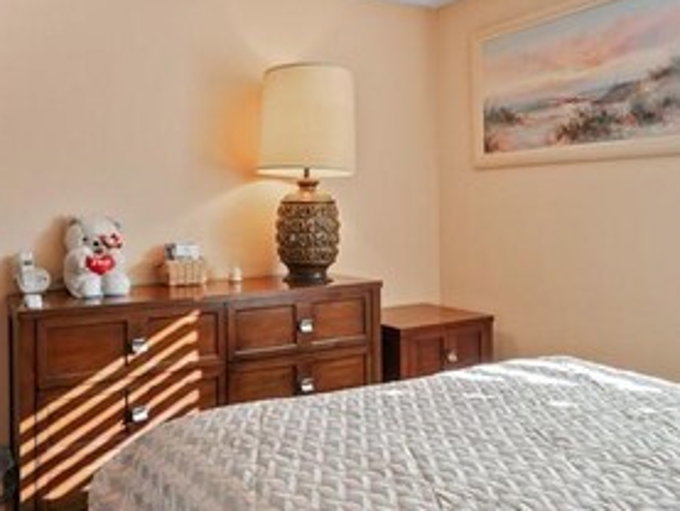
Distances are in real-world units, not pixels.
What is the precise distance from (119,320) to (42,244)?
0.56 metres

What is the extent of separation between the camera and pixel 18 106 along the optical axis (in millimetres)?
2150

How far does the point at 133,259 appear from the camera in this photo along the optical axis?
8.26 feet

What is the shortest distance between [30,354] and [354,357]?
4.45ft

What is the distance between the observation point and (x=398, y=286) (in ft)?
11.5

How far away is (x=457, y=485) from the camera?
1.15 meters

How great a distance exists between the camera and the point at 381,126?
338 cm

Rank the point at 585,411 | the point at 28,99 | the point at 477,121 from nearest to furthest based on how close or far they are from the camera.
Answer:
the point at 585,411
the point at 28,99
the point at 477,121

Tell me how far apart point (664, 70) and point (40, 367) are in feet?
8.62

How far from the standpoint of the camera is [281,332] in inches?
96.3

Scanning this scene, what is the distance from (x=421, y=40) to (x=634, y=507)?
289 centimetres

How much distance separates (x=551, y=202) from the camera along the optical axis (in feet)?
10.1

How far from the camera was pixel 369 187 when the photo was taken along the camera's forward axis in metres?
3.35

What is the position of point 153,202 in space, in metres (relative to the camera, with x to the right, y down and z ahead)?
(-0.86, -0.24, 2.55)

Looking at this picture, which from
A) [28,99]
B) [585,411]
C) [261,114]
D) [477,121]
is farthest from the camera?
[477,121]

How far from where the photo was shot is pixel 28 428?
74.1 inches

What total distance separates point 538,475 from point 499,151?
2.29 meters

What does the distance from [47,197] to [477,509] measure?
1.96 m

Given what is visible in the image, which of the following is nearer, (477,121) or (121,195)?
(121,195)

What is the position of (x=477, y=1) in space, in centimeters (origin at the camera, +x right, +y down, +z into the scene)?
(69, -139, 333)

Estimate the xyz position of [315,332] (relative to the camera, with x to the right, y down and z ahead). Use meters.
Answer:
(-0.14, 0.31, 2.55)

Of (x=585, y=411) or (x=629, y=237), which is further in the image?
(x=629, y=237)

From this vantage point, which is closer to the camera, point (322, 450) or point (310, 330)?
point (322, 450)
